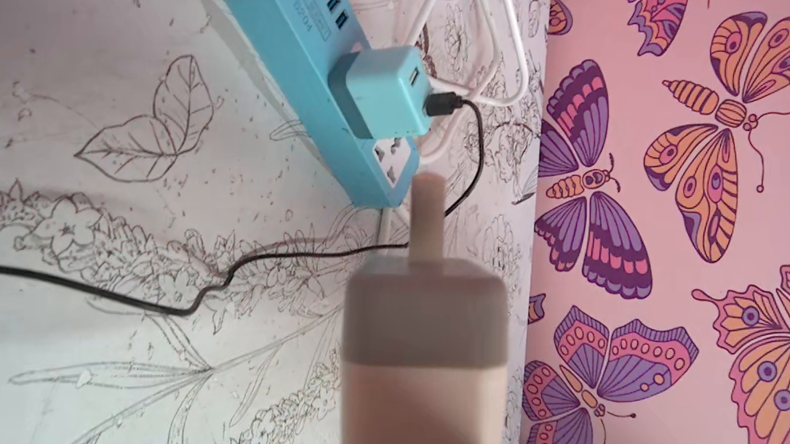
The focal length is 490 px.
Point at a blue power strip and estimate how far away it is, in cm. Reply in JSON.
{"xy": [305, 53], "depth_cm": 24.3}
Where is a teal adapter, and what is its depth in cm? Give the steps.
Pixel: (380, 94)
Opposite edges: (349, 98), (431, 89)
Apparent size = sqrt((431 - 349)^2 + (98 - 89)^2) = 82 px
Actual size: about 4.2 cm
Distance = focal length * actual size / apparent size = 490 * 4.2 / 82 = 25.1 cm
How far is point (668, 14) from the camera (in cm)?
68.1
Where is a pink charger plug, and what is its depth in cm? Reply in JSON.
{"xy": [420, 375], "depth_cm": 7.5}
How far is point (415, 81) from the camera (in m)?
0.249
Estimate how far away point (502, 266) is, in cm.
58.8
